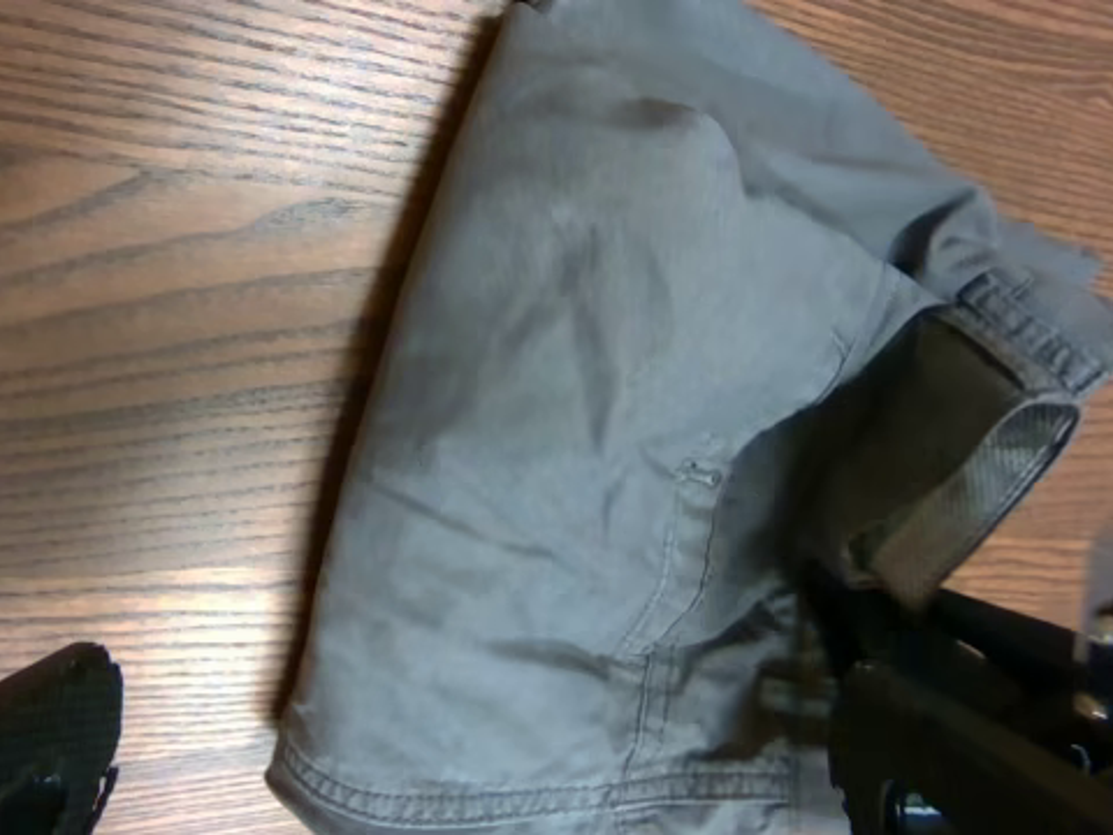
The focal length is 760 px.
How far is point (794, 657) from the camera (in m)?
0.314
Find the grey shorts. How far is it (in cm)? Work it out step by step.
Pixel: (747, 360)
Opposite edges: (384, 367), (955, 567)
Apparent span = √((955 - 384)² + (567 - 367)²) = 605 px
Actual span ≈ 19.6 cm
Depth = focal length · actual span / apparent span = 760 · 19.6 / 605 = 24.6 cm
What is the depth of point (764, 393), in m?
0.248
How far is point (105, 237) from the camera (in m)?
0.196
